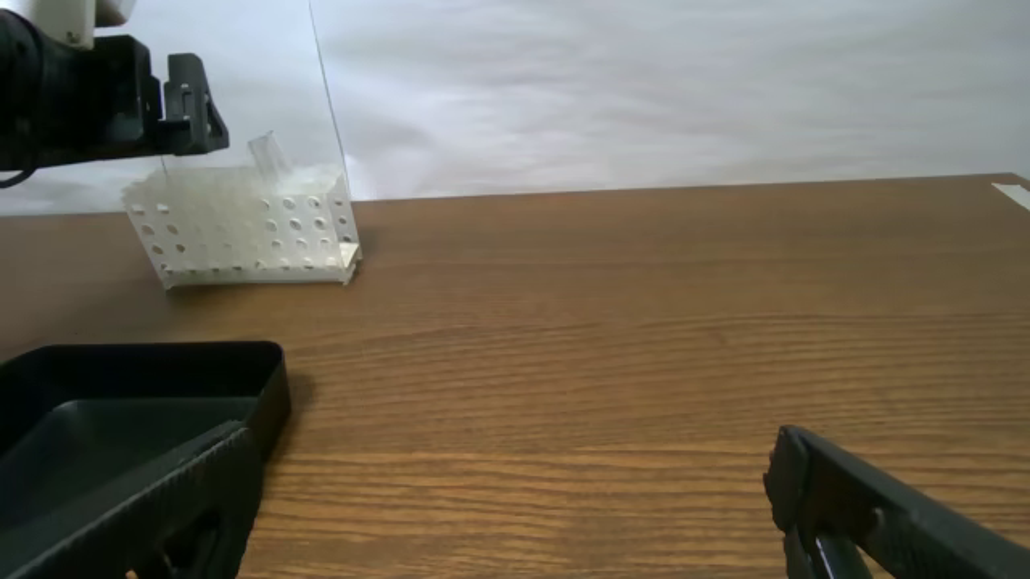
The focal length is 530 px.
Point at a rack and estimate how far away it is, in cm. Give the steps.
Position in the image: (242, 225)
Endpoints: (128, 214), (352, 207)
Size in the image = sqrt((352 - 128)^2 + (214 - 207)^2) = 224 px
Real size: about 19.0 cm
Distance = focal length * real size / size in the image = 530 * 19.0 / 224 = 45.0 cm
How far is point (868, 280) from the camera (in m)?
0.44
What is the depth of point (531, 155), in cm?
60.8
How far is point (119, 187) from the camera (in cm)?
63.4
